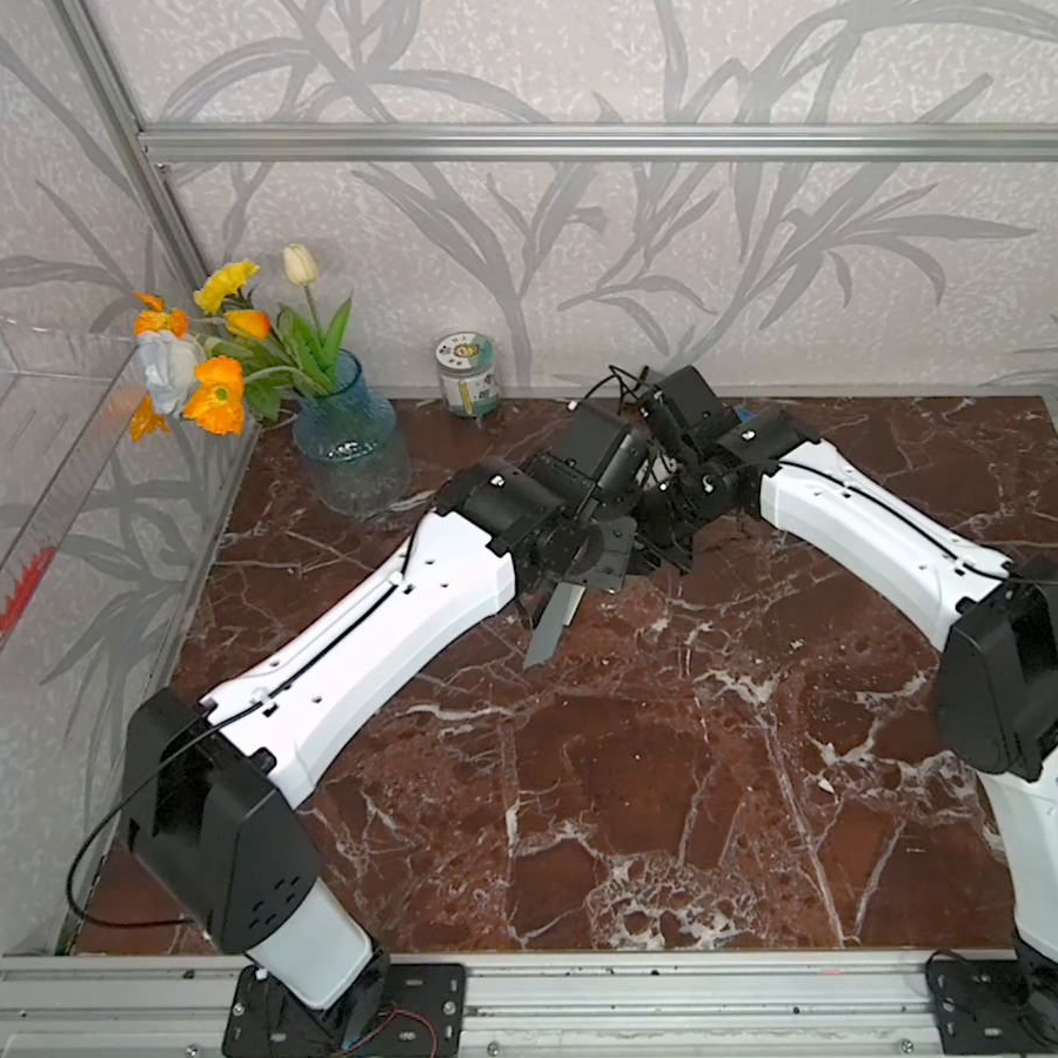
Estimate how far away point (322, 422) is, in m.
0.999
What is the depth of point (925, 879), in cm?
82.7
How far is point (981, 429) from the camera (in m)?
1.194
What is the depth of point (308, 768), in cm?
45.1
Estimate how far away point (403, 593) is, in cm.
50.0
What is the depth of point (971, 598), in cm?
54.7
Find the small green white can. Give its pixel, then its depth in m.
(471, 383), 1.169 m
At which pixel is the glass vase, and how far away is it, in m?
(348, 439), 1.021 m
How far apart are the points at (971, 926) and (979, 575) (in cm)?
44.6
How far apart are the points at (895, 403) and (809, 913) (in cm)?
68.8
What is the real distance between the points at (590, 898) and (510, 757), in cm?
16.1
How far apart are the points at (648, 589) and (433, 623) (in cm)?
54.8
